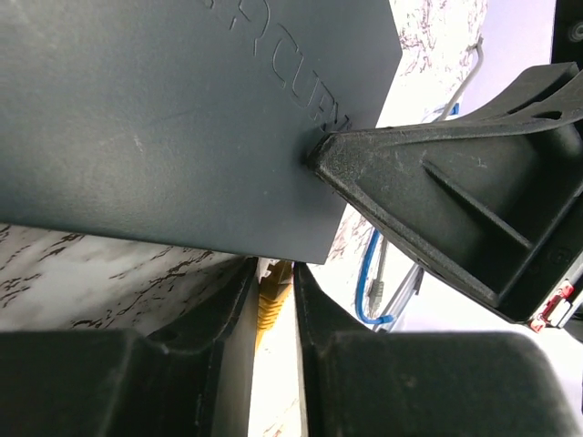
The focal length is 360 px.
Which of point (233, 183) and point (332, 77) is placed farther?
point (332, 77)

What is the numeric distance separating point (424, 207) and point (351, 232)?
0.14 m

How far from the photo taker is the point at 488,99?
0.52 metres

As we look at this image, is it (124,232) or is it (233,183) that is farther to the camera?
(233,183)

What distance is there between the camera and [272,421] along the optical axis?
0.24 m

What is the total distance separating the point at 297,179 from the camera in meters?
0.11

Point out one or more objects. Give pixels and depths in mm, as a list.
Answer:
- yellow plug [271,308]: 147 mm

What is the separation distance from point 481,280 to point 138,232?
0.382 ft

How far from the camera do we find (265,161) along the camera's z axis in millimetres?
90

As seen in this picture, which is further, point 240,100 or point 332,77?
point 332,77

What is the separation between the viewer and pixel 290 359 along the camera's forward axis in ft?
0.76

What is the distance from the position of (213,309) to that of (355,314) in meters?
0.28

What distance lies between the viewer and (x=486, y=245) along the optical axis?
130 millimetres

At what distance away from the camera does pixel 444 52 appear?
0.32 meters

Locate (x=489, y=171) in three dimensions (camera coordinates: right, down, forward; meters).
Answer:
(0.068, -0.018, 0.123)

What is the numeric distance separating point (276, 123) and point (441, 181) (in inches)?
2.37

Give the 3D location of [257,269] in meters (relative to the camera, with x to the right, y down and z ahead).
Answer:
(-0.013, 0.017, 0.126)

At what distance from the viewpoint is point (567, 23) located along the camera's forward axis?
0.539 ft
